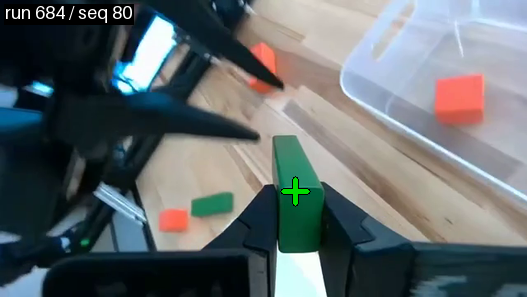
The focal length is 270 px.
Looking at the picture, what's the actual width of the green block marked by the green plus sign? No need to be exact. 15mm
